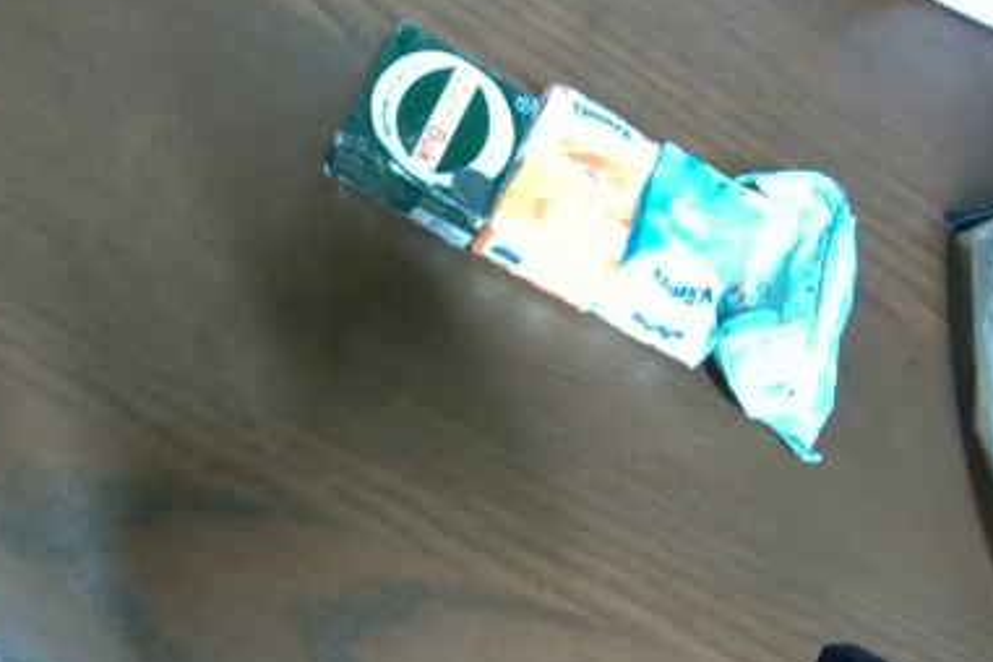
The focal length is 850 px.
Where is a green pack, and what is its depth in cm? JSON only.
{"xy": [423, 149], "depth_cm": 30.4}
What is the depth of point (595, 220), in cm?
31.2
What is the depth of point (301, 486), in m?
0.285
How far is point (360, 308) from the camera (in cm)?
30.7
